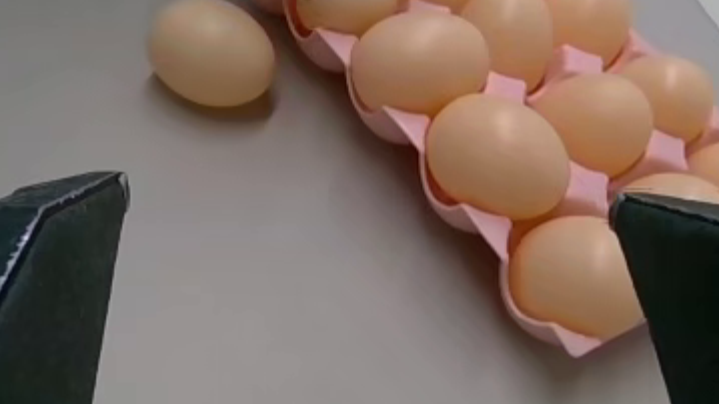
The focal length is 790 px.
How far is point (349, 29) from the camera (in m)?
0.30
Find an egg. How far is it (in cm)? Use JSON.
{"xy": [211, 53], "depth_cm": 28.1}
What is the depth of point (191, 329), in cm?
23.5
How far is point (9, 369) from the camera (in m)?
0.06
